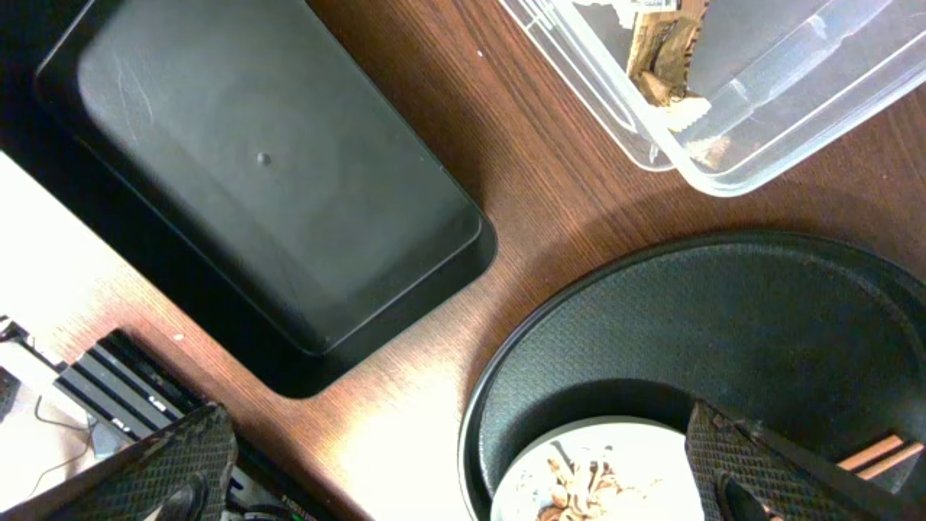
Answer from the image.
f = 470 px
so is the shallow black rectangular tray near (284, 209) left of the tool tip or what Yep.
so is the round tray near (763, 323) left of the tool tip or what Nope.
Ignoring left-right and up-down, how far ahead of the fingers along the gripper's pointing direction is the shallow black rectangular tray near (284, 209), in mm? About 221 millimetres along the axis.
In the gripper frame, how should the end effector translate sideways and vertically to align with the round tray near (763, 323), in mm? It's 208 millimetres right and 107 millimetres down.
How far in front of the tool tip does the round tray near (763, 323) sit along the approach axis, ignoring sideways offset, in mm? Roughly 199 millimetres.
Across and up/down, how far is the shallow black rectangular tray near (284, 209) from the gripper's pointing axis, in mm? It's 117 millimetres left and 33 millimetres down.
